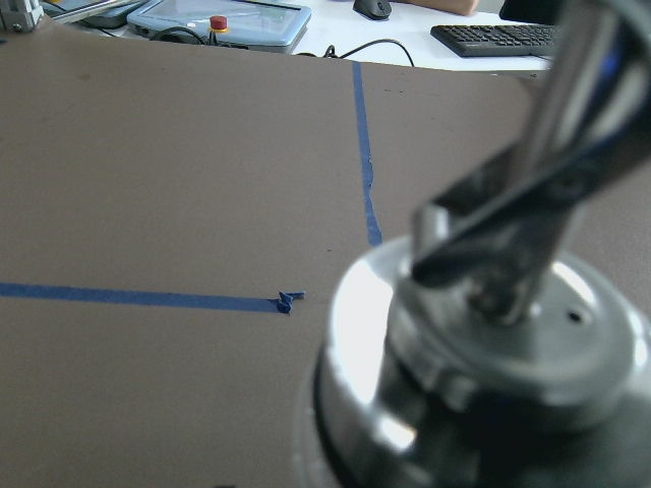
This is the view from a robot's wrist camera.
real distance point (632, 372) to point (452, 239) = 2.5 in
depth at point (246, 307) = 11.0 in
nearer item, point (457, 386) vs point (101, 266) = Point (457, 386)
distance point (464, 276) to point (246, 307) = 6.9 in
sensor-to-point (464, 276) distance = 5.2 in
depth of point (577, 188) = 4.4 in
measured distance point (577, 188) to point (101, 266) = 10.7 in
